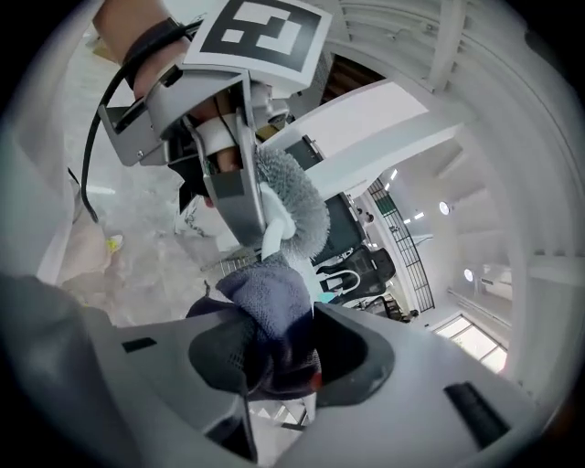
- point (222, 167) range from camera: 3 inches
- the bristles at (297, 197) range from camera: 4 inches
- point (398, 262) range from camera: 196 inches
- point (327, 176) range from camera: 37 inches
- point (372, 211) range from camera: 199 inches
